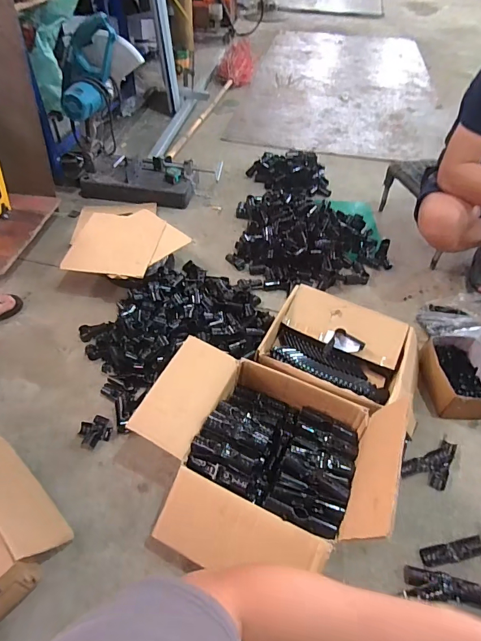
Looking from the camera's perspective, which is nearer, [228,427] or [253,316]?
[228,427]

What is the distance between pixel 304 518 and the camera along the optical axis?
0.698 metres

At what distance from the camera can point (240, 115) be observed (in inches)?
84.76

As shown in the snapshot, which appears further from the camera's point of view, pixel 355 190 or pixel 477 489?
pixel 355 190

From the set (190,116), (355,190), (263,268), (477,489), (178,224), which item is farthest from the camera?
(190,116)

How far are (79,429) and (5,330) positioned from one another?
0.409 metres

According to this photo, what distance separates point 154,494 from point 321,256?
2.804 feet

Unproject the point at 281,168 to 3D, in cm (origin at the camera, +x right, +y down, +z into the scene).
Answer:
(17.3, -65.1, 164.3)

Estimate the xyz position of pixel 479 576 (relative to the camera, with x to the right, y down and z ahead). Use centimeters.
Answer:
(46.7, 50.2, 79.5)

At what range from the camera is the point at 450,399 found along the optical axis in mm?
957

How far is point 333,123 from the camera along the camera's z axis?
6.902 feet

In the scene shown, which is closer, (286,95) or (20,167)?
(20,167)

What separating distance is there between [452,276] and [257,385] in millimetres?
852

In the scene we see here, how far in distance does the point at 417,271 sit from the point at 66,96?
1.344m

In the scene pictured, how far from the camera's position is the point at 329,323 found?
105.3cm

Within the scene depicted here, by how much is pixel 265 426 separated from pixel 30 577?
1.658 feet

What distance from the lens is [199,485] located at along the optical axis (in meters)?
0.743

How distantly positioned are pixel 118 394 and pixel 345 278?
79.3 cm

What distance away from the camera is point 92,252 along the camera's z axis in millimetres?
1152

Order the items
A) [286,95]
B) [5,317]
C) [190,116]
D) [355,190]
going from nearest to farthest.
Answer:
1. [5,317]
2. [355,190]
3. [190,116]
4. [286,95]

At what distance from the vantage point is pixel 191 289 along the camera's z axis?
115.2 cm

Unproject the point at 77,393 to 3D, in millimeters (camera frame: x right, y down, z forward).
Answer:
(-417, 185, 966)

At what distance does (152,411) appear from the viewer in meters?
0.777
